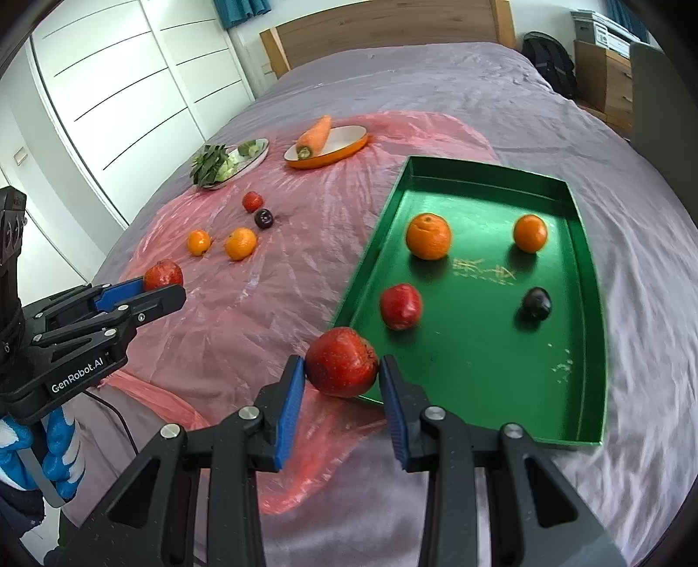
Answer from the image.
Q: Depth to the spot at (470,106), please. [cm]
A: 48.6 centimeters
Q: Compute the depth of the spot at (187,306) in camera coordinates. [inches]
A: 12.0 inches
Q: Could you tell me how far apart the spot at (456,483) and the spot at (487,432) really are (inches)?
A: 1.2 inches
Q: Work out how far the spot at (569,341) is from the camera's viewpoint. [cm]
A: 16.3 centimeters
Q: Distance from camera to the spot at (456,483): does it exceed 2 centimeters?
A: yes
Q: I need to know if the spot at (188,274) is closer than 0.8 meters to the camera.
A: yes
